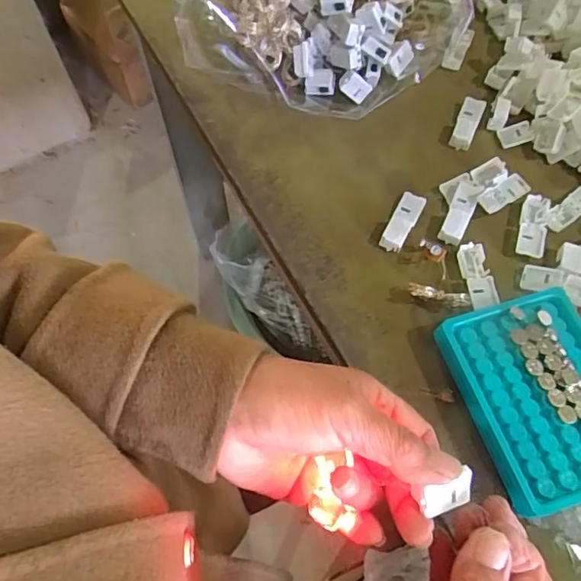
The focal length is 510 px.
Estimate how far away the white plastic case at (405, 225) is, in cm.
40.7
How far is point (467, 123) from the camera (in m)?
0.45
